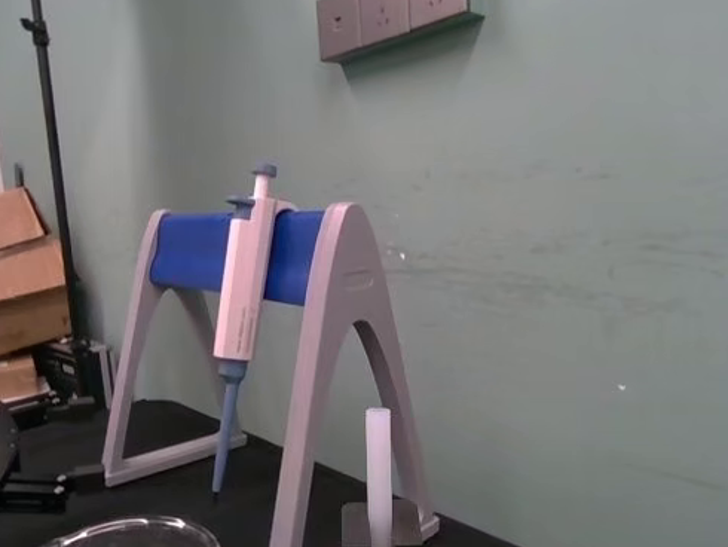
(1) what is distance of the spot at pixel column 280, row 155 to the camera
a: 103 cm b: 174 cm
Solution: a
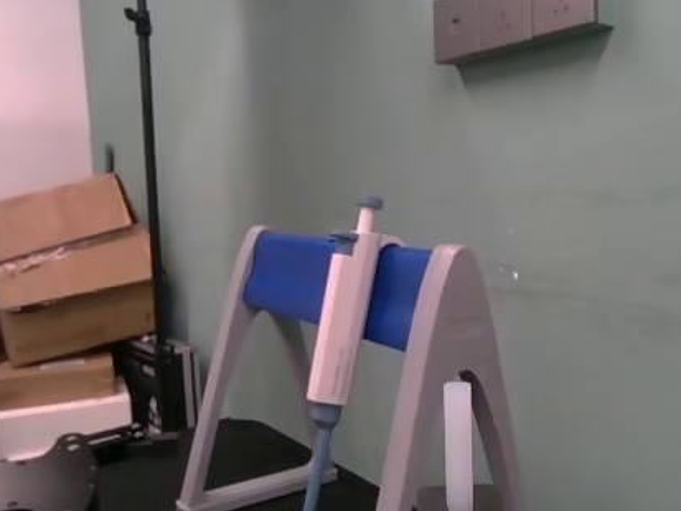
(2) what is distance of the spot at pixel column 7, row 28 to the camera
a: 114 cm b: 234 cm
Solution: b
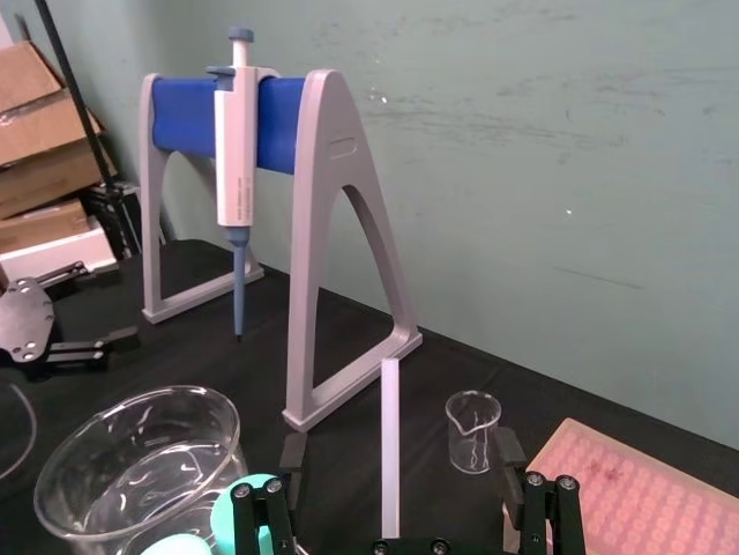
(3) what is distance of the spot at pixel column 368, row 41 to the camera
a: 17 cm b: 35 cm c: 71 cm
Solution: c
